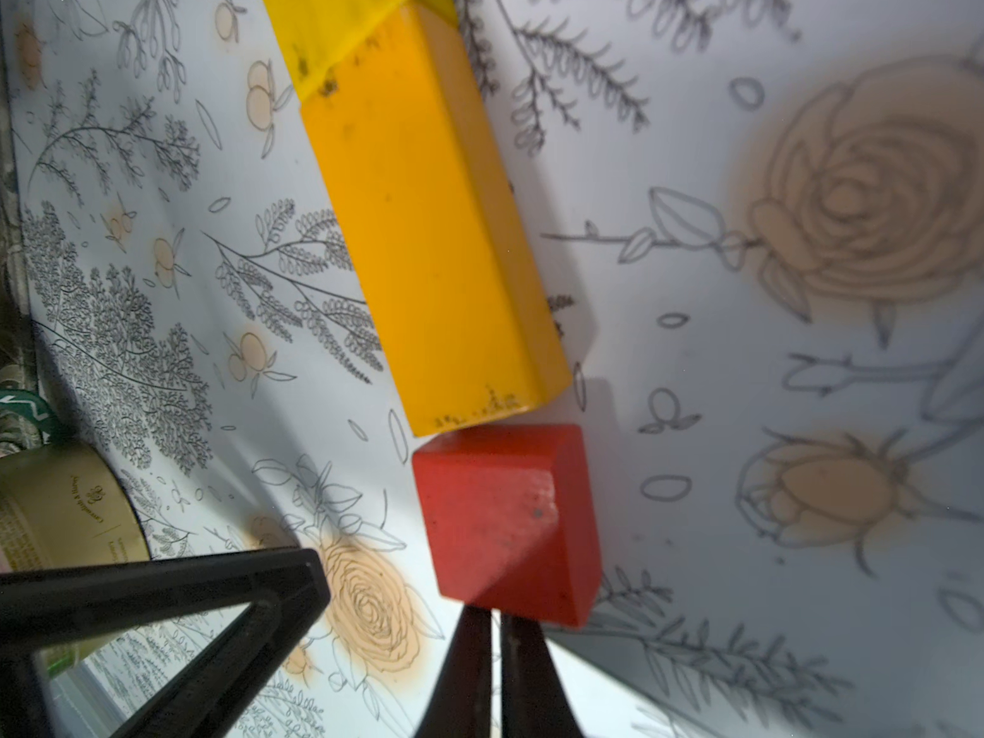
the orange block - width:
3.1 centimeters
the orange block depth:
7.1 centimeters
